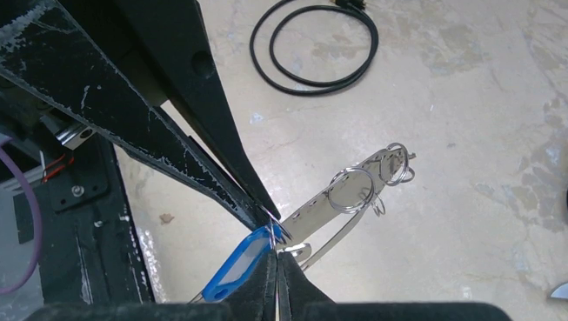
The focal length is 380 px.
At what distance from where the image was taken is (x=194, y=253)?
411 mm

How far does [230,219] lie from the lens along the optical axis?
16.69 inches

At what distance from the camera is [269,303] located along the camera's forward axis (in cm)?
8.5

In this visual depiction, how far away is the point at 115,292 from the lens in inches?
15.61

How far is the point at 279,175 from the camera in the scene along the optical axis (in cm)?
44.0

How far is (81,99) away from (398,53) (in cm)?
46.3

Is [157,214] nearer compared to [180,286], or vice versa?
[180,286]

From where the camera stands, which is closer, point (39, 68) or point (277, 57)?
point (39, 68)

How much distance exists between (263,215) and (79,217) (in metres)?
0.363

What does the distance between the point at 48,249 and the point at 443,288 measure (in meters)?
0.431

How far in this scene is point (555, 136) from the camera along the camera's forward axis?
0.427 metres

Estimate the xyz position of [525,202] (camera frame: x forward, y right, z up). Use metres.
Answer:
(0.397, 0.257, -0.045)

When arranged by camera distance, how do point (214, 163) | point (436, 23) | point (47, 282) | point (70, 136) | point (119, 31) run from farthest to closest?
point (436, 23)
point (47, 282)
point (70, 136)
point (214, 163)
point (119, 31)

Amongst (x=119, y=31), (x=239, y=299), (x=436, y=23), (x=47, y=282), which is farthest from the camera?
(x=436, y=23)

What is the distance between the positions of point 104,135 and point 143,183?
360 millimetres

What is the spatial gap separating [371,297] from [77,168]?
0.374 metres

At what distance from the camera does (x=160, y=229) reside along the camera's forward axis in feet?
1.403

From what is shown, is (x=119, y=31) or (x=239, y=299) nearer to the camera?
(x=239, y=299)

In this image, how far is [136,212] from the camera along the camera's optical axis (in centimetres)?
44.0

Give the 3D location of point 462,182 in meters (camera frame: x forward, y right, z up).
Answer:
(0.415, 0.196, -0.024)

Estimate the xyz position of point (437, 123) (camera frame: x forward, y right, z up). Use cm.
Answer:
(44.9, 18.1, 4.3)

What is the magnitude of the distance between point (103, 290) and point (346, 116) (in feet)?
1.117

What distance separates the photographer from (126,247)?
1.375 ft
